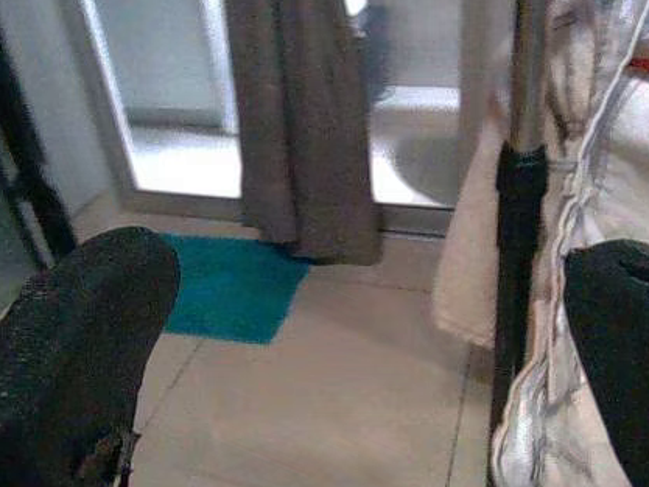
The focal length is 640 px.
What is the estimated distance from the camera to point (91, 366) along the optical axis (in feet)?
0.229

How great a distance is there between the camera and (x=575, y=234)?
388mm

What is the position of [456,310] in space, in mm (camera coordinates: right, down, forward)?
(109, 55, 526)

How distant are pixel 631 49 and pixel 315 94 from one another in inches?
31.16

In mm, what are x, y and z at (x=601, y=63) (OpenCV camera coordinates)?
(157, -103, 354)

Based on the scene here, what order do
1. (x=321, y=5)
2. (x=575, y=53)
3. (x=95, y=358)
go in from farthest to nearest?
(x=321, y=5), (x=575, y=53), (x=95, y=358)

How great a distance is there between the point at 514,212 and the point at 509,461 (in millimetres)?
145

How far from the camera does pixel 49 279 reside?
0.079 m

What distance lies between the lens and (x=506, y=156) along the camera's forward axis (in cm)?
36.7

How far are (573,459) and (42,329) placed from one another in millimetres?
363

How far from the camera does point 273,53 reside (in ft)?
3.532

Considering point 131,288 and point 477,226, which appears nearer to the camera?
point 131,288

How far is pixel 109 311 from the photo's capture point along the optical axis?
75 mm

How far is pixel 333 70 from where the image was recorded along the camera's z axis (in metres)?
1.077

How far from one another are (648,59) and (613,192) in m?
0.090

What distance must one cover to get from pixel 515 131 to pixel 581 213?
0.089 m

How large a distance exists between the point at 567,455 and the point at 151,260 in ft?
1.128

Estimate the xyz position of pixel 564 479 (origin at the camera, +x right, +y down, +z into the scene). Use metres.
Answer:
(0.137, 0.135, 0.366)

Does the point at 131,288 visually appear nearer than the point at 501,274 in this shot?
Yes

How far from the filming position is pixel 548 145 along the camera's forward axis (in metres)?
0.372

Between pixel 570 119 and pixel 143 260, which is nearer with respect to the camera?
pixel 143 260

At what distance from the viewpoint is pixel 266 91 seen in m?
1.105

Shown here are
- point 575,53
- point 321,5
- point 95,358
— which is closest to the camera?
point 95,358
